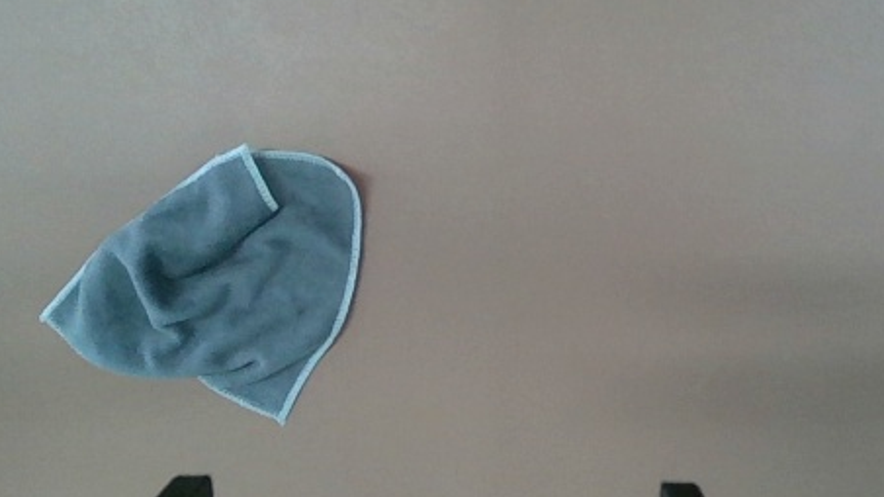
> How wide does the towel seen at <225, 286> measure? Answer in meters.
0.183
